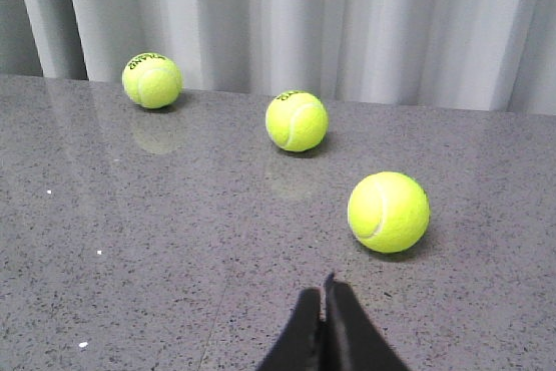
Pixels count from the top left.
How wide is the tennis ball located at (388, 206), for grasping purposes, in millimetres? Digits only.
64

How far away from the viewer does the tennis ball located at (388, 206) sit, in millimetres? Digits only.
378

